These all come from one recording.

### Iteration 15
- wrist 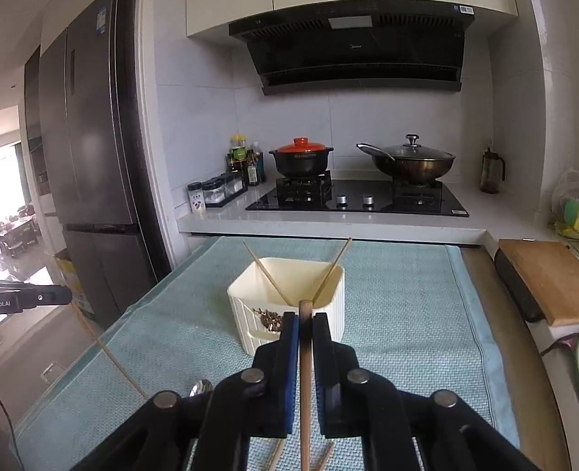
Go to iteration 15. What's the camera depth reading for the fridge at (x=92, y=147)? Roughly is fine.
Looks like 94 cm.


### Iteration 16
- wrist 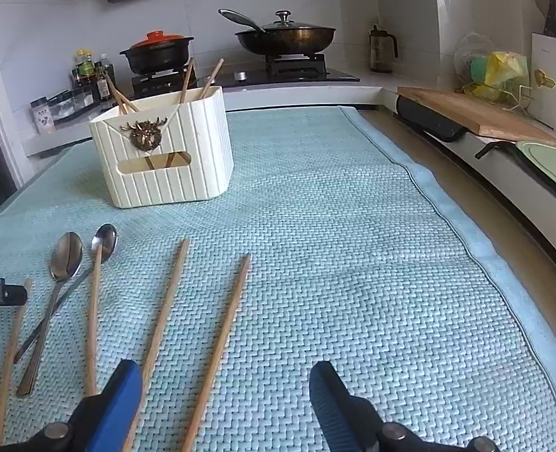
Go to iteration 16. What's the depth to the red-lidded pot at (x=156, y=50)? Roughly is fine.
Close to 89 cm.

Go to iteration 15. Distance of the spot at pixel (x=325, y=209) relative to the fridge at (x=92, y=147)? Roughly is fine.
About 99 cm, straight-line.


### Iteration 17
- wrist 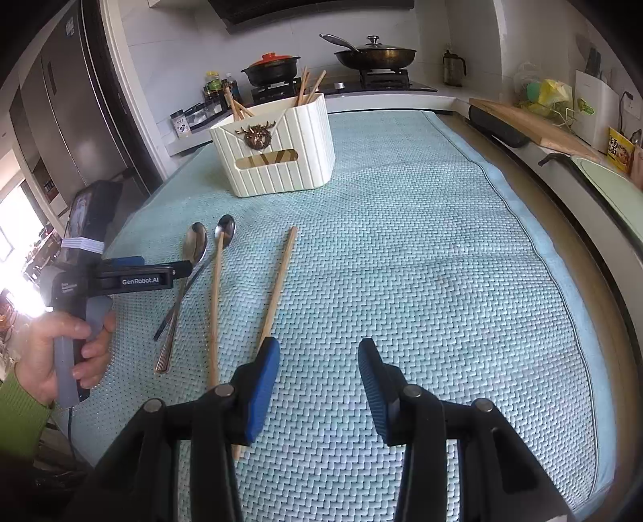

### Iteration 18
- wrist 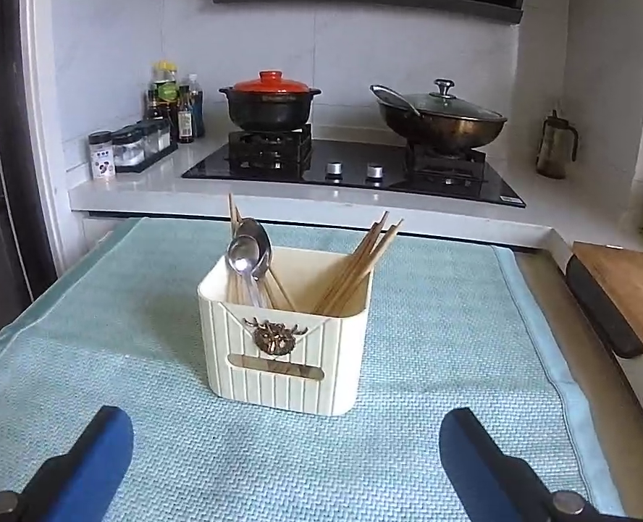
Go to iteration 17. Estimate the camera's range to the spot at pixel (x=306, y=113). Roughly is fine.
Roughly 26 cm.

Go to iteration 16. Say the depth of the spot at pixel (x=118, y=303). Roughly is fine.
Its depth is about 25 cm.

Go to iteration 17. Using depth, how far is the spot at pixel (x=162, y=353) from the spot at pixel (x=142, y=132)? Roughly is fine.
About 87 cm, straight-line.

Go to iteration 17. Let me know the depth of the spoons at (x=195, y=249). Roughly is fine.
Looks like 28 cm.

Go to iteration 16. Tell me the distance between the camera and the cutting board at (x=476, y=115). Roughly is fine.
Its depth is about 47 cm.

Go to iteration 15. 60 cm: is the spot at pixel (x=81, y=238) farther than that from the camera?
yes

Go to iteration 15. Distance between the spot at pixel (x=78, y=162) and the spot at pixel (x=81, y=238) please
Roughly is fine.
I'd say 44 cm.

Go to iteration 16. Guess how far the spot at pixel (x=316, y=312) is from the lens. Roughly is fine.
It's roughly 24 cm from the lens.

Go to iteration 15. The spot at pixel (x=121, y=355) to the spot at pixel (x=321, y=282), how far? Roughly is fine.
It's about 42 cm.

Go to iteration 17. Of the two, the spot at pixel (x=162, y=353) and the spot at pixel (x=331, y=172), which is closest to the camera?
The spot at pixel (x=162, y=353) is closer to the camera.

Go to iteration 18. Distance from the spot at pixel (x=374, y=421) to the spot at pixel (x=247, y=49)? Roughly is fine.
I get 118 cm.

